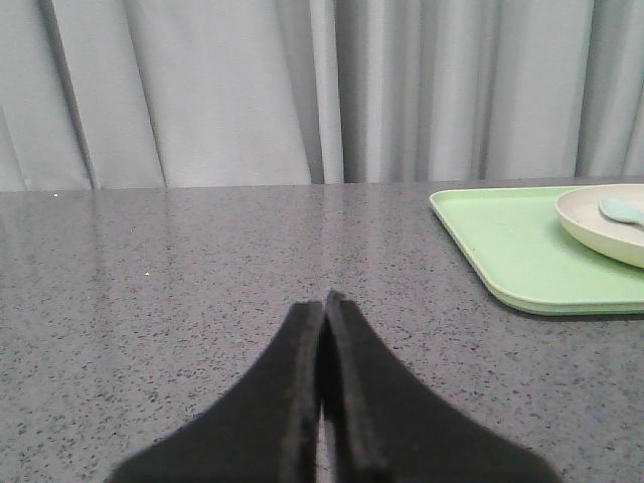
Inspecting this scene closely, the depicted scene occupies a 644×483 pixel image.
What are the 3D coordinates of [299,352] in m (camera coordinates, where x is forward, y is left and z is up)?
(0.091, 0.004, -0.025)

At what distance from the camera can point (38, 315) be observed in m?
0.34

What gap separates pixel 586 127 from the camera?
0.66 m

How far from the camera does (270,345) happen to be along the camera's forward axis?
96 mm

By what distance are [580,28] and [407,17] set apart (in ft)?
0.69

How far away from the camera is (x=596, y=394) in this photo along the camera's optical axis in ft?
0.81

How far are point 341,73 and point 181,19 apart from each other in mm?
204

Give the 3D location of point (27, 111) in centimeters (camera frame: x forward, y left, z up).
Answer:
(61.4, 36.4, 13.3)

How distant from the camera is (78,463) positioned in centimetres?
21.6

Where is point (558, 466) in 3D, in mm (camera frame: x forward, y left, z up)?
(207, -98, -103)

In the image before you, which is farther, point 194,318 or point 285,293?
point 285,293

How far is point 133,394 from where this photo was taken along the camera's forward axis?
0.26m

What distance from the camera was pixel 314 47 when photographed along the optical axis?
1.993 ft

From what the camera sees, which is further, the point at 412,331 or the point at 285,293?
the point at 285,293

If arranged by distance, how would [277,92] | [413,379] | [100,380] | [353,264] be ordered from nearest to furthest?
1. [413,379]
2. [100,380]
3. [353,264]
4. [277,92]

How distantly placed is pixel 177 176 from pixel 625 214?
1.698ft

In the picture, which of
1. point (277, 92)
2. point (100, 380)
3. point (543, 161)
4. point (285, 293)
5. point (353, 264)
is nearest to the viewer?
point (100, 380)

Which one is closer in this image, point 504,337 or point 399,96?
point 504,337

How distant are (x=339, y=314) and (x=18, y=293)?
1.169ft

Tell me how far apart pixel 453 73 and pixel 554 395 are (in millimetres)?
468

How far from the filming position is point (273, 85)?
620 millimetres

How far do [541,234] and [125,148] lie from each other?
50.1 centimetres

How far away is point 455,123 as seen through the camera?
0.65 meters
